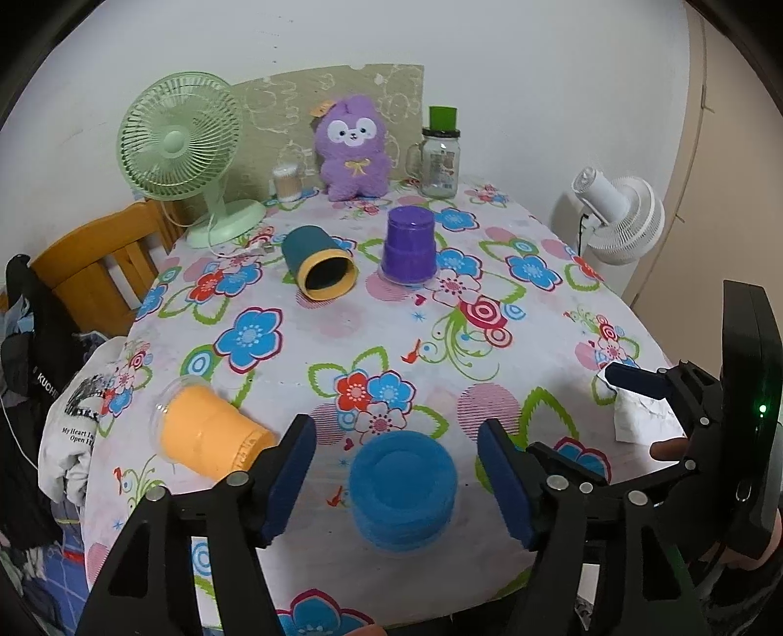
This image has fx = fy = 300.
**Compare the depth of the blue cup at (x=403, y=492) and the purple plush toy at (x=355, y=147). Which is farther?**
The purple plush toy is the more distant one.

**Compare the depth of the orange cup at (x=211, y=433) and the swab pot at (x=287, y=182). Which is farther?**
The swab pot is the more distant one.

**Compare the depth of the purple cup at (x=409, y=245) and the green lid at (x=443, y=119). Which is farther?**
The green lid is the more distant one.

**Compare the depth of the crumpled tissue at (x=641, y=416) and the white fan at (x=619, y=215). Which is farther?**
The white fan is the more distant one.

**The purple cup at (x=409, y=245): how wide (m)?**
Around 0.060 m, I'd say.

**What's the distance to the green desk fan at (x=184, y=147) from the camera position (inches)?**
11.2 in or so.

